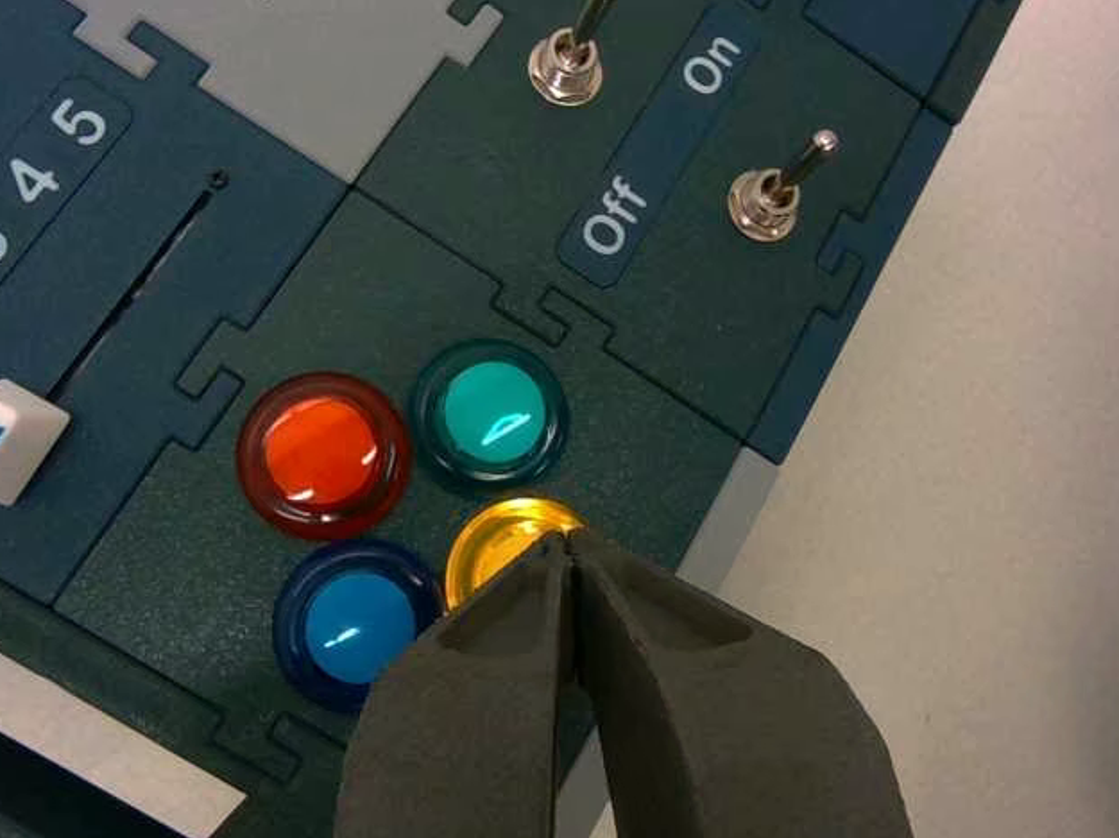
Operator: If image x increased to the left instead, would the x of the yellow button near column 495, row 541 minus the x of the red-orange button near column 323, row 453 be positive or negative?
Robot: Negative.
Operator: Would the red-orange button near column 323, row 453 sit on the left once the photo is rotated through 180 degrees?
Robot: No.
